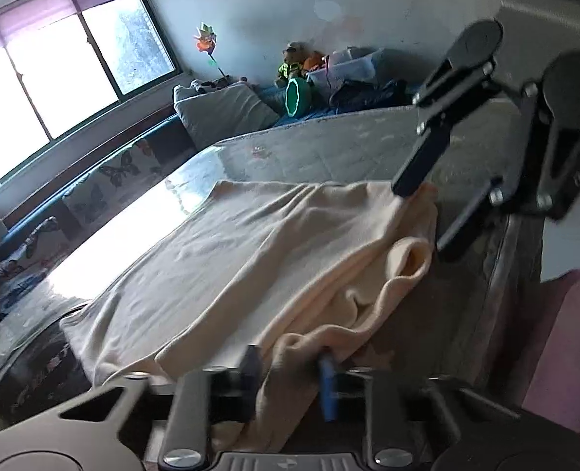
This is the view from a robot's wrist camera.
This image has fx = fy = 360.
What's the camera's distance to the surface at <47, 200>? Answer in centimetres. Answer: 179.2
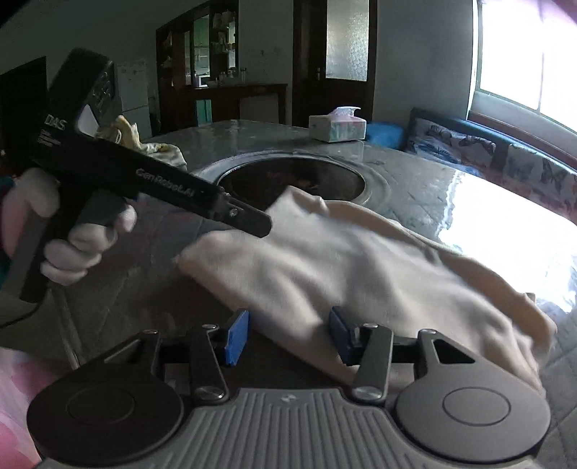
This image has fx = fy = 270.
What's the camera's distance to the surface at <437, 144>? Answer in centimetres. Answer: 145.2
